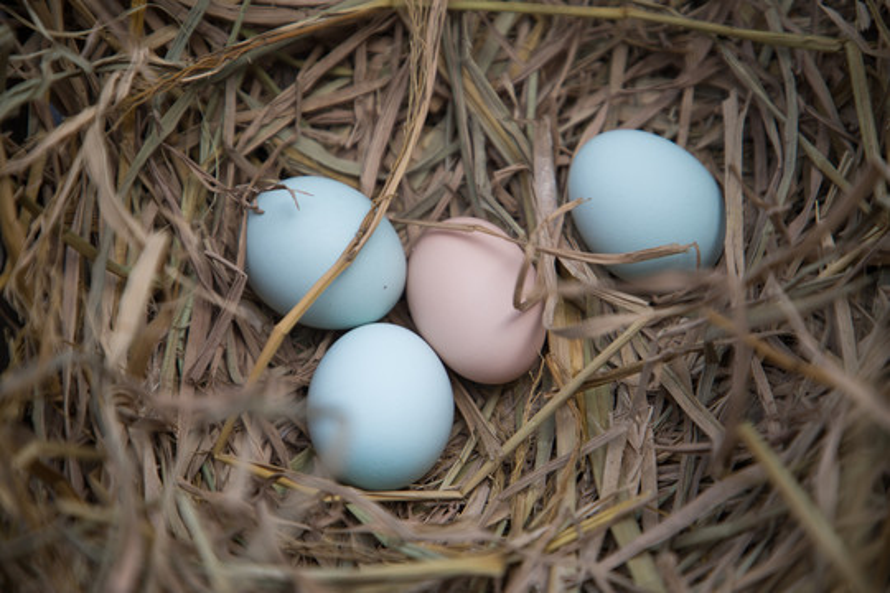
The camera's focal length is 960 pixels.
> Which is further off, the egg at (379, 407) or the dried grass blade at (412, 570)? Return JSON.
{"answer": "egg"}
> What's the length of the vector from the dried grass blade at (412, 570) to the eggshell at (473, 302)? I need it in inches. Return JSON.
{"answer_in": 3.5}
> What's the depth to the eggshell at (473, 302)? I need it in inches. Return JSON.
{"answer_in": 11.9}
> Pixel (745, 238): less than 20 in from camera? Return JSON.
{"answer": true}
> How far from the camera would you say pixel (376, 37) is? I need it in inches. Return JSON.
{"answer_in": 13.4}
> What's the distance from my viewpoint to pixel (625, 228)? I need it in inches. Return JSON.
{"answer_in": 12.2}
